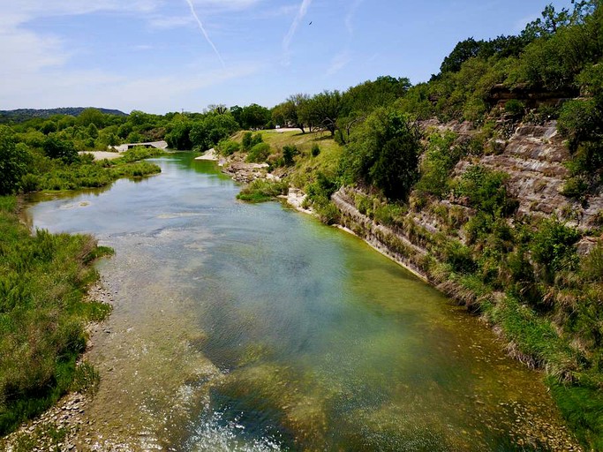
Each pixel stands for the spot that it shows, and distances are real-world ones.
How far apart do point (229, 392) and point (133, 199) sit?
37087 mm

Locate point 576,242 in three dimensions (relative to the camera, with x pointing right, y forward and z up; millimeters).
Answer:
(11111, 15328, -659)

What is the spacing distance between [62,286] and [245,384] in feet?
34.1

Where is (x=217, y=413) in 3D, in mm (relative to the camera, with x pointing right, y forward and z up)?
(-2666, 12078, -5963)

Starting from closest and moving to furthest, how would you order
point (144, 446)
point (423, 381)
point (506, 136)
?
point (144, 446) < point (423, 381) < point (506, 136)

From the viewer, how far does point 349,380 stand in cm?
1356

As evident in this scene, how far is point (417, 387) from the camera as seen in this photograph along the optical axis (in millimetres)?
13133

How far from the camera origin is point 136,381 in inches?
525

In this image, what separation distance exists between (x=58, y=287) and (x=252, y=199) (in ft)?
89.7

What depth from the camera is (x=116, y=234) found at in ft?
99.6

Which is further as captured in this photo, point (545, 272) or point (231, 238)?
point (231, 238)

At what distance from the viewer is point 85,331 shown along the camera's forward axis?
16.0 metres

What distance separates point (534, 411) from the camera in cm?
1185

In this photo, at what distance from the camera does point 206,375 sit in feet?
45.2

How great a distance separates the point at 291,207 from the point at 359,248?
1459 centimetres

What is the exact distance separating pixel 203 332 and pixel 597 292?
1503 centimetres

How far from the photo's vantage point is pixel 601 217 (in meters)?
15.1

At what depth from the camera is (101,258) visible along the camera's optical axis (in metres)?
24.9

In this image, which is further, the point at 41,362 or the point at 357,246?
the point at 357,246

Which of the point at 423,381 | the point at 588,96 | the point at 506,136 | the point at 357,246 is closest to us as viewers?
the point at 423,381

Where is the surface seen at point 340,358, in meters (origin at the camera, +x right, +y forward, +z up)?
(1.52, 14.86, -5.20)

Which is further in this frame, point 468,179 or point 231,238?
point 231,238

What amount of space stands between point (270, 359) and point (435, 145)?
1996 cm
